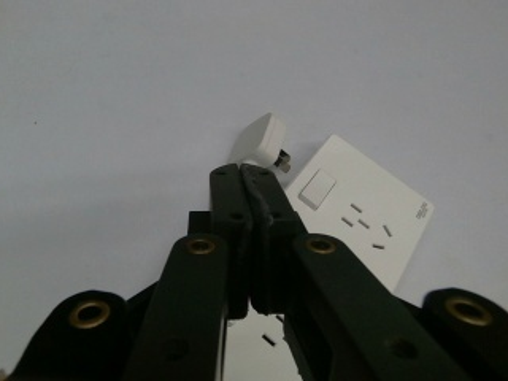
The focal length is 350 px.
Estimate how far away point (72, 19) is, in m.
0.281
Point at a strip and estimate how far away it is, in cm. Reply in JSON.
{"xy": [356, 215], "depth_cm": 21.4}
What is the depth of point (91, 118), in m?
0.244
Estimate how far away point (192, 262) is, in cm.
6.9
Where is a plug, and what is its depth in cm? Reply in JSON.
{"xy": [261, 138], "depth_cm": 21.7}
